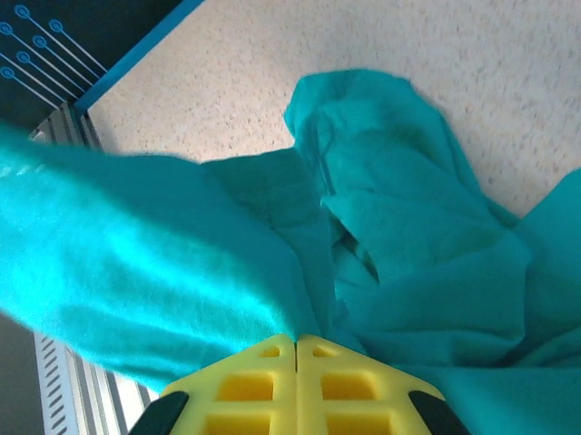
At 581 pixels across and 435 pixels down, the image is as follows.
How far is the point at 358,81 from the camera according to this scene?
0.330 m

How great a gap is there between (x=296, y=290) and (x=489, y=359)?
14.4cm

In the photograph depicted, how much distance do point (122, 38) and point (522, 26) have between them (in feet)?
1.988

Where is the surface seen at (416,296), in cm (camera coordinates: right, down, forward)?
(7.3, 4.4, 20.7)

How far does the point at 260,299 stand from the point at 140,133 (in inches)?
18.22

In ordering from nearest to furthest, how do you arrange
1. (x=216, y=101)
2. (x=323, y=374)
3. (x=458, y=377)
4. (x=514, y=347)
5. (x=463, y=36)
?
1. (x=323, y=374)
2. (x=458, y=377)
3. (x=514, y=347)
4. (x=463, y=36)
5. (x=216, y=101)

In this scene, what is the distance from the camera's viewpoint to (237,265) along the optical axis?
0.091 m

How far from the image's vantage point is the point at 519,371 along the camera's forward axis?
16.7 cm

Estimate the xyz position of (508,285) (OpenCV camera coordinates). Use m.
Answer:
(0.119, 0.035, 0.192)

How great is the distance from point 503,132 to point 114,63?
0.641 meters

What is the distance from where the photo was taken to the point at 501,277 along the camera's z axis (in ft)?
0.639

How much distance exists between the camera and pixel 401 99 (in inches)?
11.95

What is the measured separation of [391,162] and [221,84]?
27.5cm

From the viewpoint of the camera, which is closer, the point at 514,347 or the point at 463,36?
the point at 514,347

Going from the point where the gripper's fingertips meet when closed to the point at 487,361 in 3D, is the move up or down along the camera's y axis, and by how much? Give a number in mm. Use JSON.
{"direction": "down", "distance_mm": 39}

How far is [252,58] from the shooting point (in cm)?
44.7

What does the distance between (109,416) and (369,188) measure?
0.301 meters

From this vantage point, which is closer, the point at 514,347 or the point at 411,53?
the point at 514,347

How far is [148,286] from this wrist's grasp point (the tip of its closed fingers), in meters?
0.043

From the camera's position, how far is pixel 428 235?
23.7cm

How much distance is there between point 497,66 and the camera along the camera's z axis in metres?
0.297

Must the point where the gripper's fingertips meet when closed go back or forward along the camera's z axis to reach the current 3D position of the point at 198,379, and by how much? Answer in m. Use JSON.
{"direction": "back", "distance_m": 0.025}

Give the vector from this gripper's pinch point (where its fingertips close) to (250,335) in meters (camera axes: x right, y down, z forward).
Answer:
(-0.012, -0.004, 0.000)

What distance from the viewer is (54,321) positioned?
0.325 feet

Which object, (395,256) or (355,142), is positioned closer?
(395,256)

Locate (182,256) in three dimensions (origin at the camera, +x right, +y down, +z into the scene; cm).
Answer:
(-2.8, 0.9, 9.1)

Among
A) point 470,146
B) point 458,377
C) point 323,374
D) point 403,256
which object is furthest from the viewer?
point 470,146
